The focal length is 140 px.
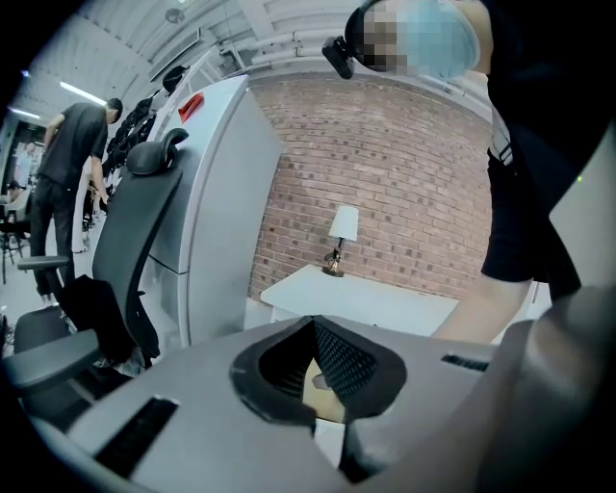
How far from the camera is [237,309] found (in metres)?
0.881

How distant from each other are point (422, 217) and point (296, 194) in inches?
33.99

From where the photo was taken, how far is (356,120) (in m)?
0.882

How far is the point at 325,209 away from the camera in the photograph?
3.072ft

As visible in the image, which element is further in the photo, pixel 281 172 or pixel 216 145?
pixel 281 172

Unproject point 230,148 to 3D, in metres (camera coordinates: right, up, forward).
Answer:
(-0.334, 0.406, 0.505)

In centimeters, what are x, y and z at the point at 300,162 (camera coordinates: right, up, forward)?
(-6.4, 59.4, 96.3)

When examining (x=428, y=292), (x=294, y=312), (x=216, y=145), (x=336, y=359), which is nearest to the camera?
(x=336, y=359)

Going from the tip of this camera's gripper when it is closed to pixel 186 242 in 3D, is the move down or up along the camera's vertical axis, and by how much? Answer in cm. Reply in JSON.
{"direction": "up", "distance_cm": 6.3}

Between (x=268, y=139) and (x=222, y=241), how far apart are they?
62.9cm

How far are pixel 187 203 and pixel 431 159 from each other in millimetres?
1450

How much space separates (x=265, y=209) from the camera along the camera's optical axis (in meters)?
1.013

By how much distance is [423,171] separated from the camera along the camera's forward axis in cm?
80.7

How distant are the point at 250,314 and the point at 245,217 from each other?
30.15 inches

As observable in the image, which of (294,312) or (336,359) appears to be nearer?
(336,359)

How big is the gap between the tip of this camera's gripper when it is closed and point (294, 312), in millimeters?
268

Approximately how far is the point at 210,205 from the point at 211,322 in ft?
1.958

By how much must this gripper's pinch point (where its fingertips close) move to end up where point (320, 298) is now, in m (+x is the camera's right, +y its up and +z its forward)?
(0.030, -0.126, 0.363)

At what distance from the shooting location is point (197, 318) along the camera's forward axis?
53.8 centimetres

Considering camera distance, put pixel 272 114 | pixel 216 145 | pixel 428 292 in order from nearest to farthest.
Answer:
pixel 216 145
pixel 428 292
pixel 272 114

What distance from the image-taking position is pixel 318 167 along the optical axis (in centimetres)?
94.1

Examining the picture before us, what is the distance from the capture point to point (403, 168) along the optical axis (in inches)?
32.80

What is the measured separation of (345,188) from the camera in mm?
911

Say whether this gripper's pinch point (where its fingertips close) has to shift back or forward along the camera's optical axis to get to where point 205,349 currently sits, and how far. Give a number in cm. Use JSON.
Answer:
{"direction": "back", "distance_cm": 5.4}

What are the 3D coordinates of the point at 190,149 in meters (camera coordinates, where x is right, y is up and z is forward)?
(-0.455, 0.362, 0.402)

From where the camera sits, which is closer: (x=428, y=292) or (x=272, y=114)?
(x=428, y=292)

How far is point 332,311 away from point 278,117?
4.749 ft
